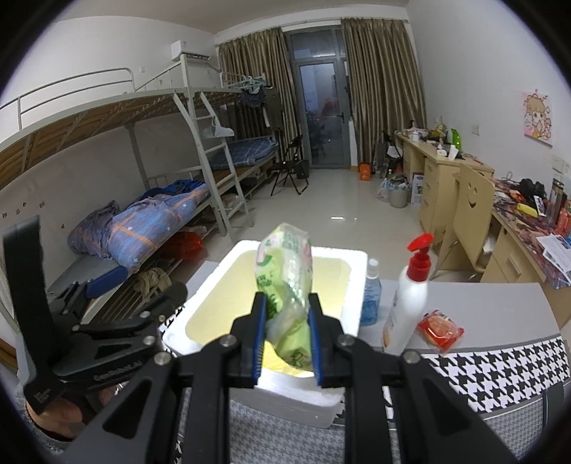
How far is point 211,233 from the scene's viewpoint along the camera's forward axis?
228.5cm

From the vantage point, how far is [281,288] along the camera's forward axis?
4.30 inches

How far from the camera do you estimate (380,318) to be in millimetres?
340

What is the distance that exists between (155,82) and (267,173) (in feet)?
7.379

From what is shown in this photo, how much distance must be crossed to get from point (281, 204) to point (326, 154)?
161.7 centimetres

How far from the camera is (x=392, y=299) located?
0.367 metres

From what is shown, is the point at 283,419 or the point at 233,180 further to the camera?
the point at 233,180

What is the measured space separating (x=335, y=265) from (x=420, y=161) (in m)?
2.378

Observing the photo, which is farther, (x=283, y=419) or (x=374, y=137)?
(x=374, y=137)

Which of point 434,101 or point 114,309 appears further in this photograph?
point 434,101

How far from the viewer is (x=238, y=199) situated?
7.043ft

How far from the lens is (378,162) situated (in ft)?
9.513

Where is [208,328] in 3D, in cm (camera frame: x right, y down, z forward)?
(-8.6, 9.4, 21.8)

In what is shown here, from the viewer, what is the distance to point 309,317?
0.098 m

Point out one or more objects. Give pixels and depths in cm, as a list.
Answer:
- green soft pack [285,285]: 10.9 cm
- foam box [353,282]: 21.0 cm

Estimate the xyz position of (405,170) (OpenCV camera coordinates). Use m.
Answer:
(1.478, -0.902, 2.302)

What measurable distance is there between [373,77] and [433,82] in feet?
3.201

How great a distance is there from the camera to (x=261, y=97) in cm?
236.9
